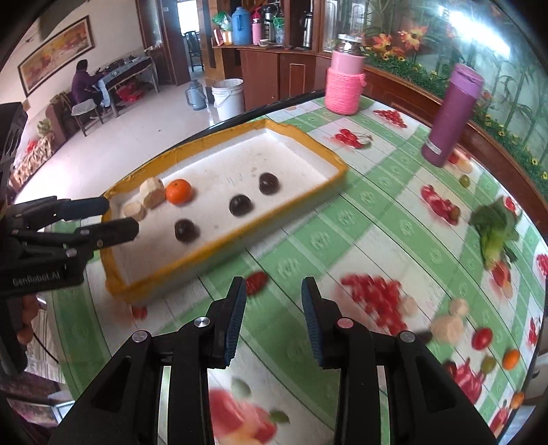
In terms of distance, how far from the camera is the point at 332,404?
0.450 ft

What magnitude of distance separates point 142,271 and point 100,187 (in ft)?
6.193

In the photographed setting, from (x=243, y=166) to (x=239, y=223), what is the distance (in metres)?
0.102

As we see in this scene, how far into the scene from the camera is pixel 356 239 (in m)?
0.230

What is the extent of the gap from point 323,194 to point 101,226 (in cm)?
21.6

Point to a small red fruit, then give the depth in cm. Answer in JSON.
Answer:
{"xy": [257, 282], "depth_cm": 19.4}

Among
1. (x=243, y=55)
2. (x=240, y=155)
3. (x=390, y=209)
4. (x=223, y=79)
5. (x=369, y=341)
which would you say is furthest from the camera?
(x=223, y=79)

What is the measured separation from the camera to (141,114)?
2177mm

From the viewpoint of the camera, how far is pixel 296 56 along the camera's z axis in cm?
101.2

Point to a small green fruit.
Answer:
(464,180)

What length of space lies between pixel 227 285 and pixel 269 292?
0.139 feet

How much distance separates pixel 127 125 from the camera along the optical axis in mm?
2050

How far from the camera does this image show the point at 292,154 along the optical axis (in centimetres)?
30.9

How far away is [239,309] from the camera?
0.092 metres

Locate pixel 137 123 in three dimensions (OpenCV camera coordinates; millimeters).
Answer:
(-1721, -1342, 2033)

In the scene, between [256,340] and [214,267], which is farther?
[214,267]

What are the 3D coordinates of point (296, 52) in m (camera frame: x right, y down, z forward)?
(0.153, -1.127, 0.989)

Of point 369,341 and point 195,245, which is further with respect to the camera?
point 195,245

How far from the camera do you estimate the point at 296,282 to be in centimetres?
20.6

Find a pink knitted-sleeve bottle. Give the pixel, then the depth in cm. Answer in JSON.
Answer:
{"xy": [344, 86], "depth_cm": 33.5}

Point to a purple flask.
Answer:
(450, 116)
